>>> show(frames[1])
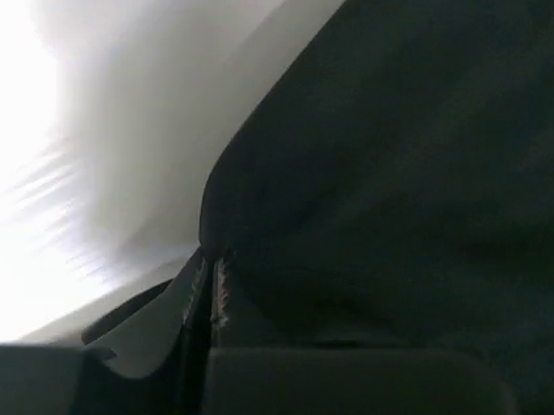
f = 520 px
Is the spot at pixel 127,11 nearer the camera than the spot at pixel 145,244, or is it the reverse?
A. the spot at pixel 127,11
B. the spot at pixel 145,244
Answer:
A
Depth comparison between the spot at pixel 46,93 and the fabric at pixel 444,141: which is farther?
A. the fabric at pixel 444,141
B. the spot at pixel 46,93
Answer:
A
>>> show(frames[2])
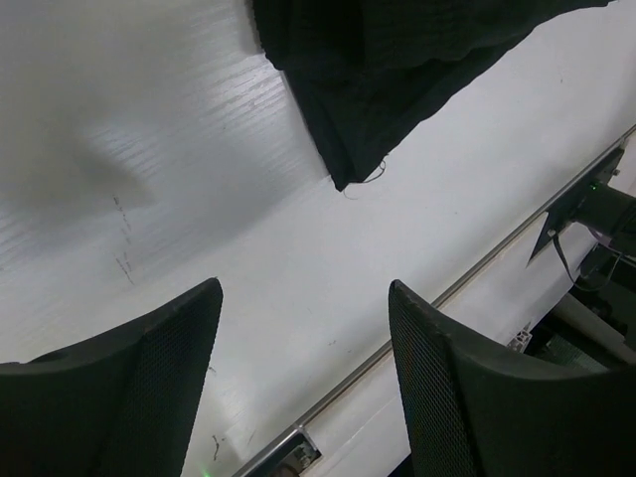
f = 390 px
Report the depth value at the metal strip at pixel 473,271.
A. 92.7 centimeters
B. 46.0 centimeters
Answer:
B
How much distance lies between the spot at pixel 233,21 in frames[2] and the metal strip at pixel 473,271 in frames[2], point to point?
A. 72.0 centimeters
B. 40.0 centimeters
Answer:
B
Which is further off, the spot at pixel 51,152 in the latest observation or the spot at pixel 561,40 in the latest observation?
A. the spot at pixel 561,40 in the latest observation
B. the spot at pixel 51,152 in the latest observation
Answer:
A
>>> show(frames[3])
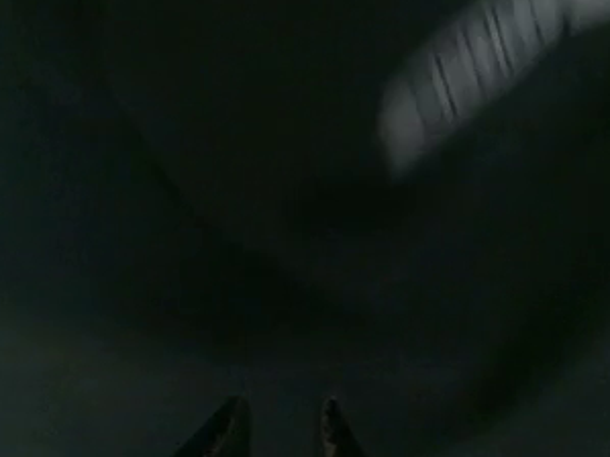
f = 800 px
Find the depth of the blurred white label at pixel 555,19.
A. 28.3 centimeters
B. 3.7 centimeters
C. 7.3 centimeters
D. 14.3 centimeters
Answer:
D
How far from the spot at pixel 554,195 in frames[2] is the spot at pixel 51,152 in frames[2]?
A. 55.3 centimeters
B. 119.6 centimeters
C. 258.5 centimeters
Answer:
A
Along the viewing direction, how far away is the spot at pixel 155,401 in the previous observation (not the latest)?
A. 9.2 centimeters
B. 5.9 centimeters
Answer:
A
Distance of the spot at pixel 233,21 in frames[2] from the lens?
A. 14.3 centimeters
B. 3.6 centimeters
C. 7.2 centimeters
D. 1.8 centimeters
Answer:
A
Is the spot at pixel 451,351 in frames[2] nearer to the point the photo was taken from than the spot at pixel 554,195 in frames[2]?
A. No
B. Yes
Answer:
B
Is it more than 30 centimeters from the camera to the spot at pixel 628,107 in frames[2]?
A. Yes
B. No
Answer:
A
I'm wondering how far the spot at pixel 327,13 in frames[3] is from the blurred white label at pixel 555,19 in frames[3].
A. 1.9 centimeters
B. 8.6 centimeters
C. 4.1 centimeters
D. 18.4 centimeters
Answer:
C
